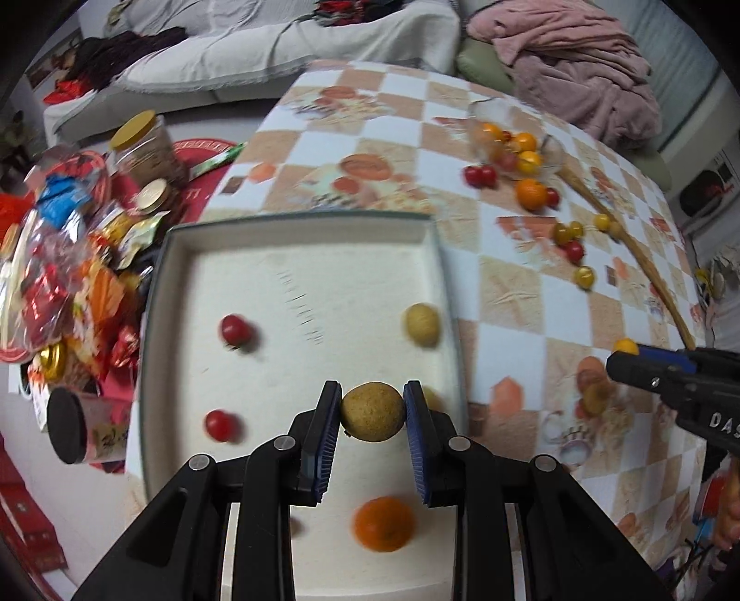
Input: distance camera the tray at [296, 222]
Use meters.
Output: ~0.20 meters.
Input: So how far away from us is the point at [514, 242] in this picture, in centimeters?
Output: ~24 centimeters.
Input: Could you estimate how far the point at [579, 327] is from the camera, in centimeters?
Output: ~22 centimeters.
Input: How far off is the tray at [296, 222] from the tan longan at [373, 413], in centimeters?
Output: ~15 centimeters.
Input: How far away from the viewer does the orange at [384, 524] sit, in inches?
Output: ~5 inches.
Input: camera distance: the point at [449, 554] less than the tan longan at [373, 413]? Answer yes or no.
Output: No.
